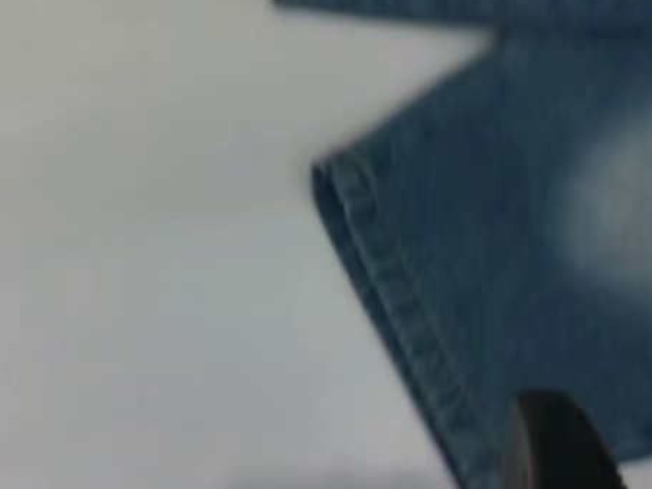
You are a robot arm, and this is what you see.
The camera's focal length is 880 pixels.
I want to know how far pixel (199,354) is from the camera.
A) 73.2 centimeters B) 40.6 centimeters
B
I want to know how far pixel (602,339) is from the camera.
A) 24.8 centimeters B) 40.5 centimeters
B
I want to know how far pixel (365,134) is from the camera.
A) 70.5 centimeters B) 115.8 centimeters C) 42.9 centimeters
C
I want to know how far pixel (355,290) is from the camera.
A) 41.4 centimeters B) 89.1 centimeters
A
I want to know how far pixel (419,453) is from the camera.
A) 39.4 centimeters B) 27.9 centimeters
A
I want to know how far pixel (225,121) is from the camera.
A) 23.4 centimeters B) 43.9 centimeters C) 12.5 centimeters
B
